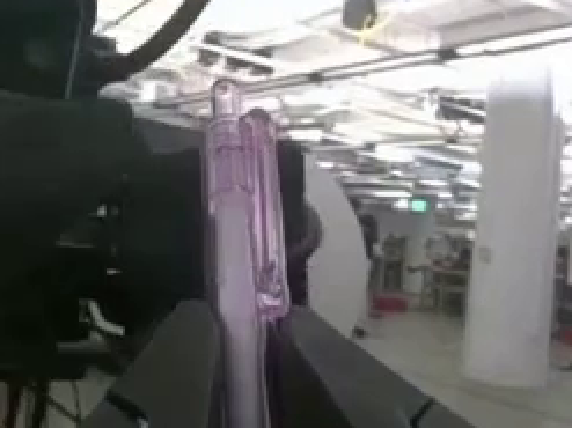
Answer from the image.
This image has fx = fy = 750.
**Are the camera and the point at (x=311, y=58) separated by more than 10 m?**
No.

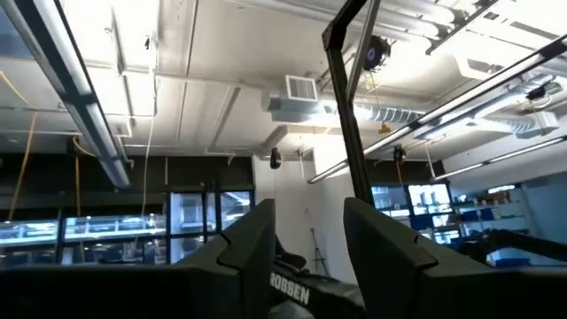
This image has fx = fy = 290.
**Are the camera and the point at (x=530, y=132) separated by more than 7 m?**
No.

